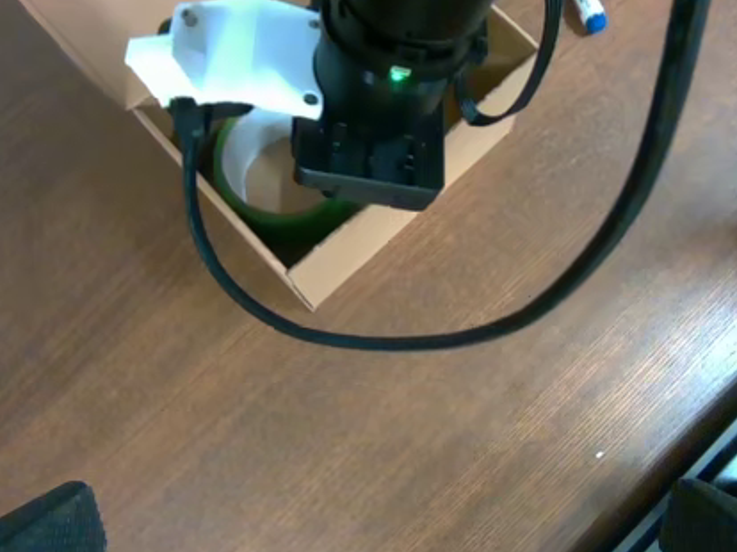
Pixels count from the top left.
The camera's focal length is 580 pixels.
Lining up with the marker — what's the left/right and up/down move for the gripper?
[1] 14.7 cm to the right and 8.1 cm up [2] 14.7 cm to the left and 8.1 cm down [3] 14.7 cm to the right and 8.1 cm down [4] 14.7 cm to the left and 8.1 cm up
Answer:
1
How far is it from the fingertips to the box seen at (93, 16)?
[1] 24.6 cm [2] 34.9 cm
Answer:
2
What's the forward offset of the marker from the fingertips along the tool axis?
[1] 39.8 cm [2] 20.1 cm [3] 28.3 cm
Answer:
1
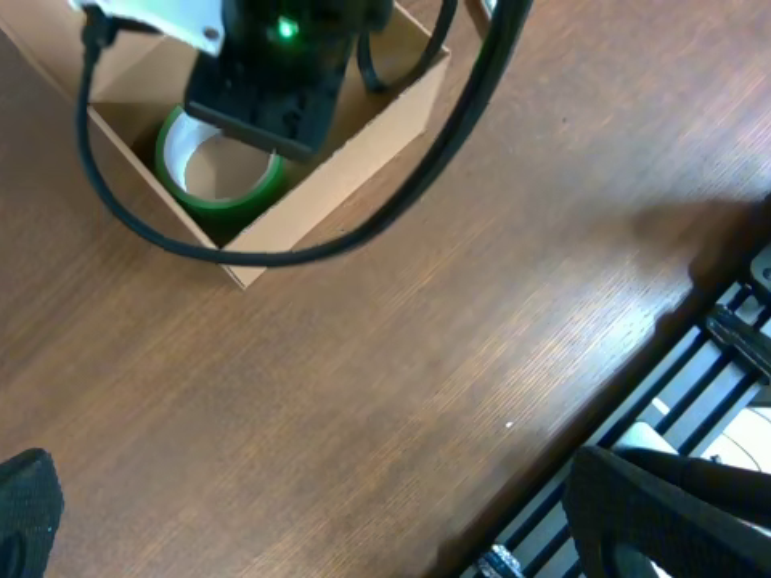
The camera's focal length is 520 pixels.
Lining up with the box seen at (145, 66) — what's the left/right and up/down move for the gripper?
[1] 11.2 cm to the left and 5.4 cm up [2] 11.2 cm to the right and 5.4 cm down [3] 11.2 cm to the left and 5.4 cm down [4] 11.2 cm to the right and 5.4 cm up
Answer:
1
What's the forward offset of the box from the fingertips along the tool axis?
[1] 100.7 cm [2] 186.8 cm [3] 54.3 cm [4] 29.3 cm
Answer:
4
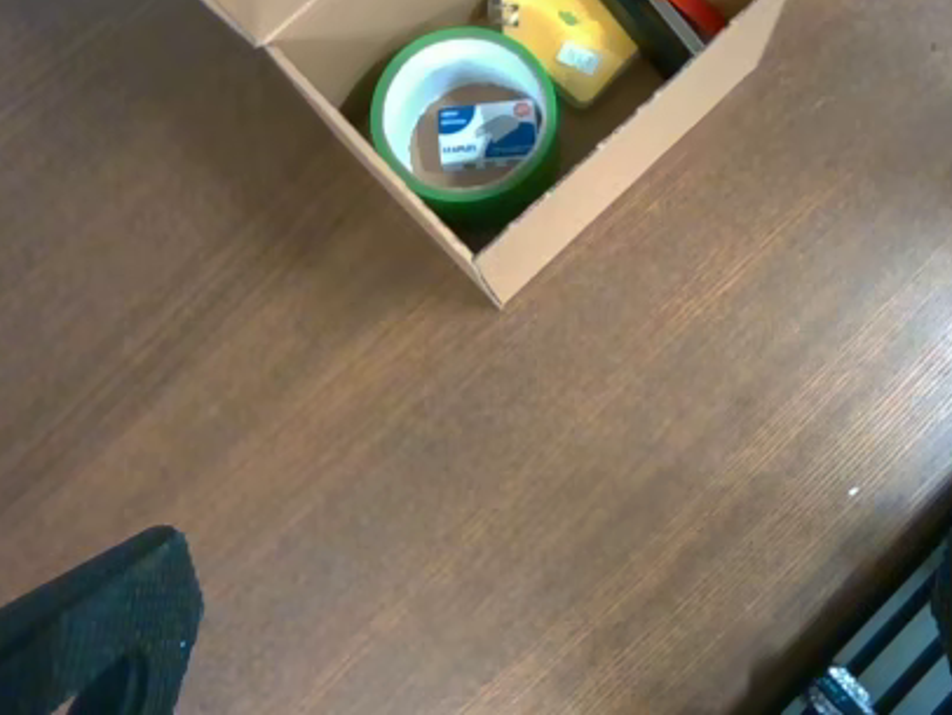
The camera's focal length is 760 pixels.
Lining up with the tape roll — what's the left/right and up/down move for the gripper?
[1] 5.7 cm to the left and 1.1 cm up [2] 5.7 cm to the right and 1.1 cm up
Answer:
1
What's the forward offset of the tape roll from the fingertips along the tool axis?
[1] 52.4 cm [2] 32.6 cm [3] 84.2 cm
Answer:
2
